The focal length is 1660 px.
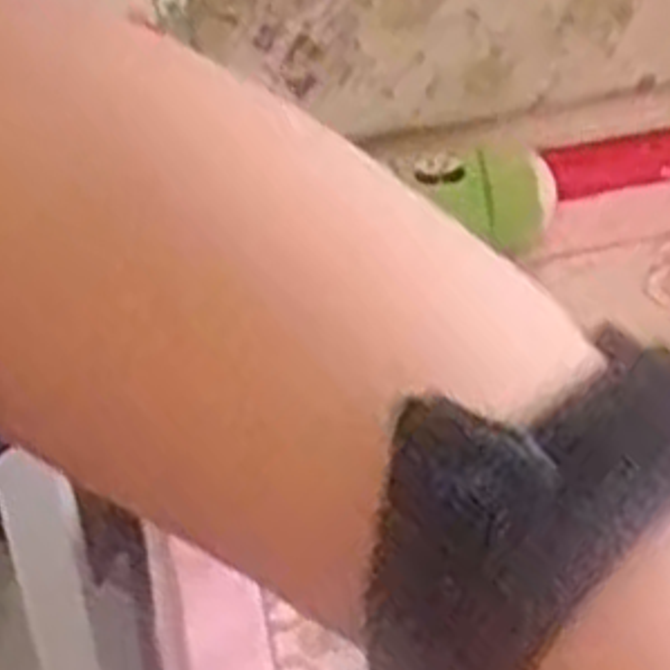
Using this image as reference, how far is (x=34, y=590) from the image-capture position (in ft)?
4.650

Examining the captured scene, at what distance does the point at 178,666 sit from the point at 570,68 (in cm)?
59.2

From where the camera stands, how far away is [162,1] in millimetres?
1245

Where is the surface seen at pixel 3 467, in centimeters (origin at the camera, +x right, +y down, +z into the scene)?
(-25.8, 10.2, 129.7)

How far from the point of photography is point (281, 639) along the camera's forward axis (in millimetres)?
1160

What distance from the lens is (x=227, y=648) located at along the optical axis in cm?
117.2

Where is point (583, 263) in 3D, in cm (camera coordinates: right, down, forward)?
(20.6, -6.0, 137.4)

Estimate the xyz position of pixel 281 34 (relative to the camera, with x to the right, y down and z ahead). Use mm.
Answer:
(-42, -237, 1305)

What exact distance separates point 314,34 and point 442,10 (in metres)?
0.104

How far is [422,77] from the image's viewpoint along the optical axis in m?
1.367

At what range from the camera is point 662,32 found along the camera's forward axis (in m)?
1.392

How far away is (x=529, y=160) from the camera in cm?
137.9

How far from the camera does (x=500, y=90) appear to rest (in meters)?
1.385

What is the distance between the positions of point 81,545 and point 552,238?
465mm

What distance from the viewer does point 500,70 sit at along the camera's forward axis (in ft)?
4.504

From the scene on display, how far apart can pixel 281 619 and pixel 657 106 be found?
580 millimetres
